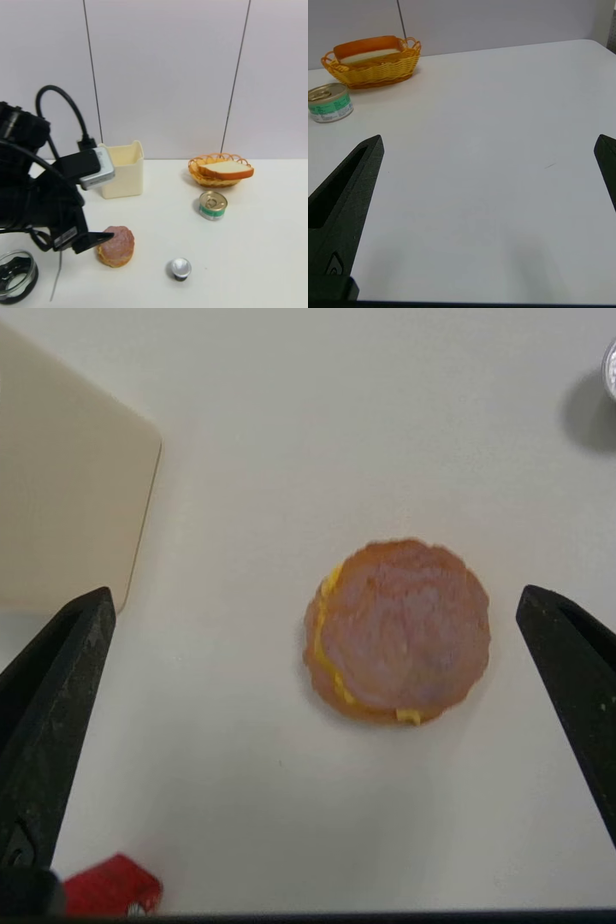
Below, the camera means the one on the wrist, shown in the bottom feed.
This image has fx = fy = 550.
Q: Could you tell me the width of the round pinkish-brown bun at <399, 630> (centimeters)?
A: ~7.2 cm
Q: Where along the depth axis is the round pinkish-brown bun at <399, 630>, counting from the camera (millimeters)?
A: ~198 mm
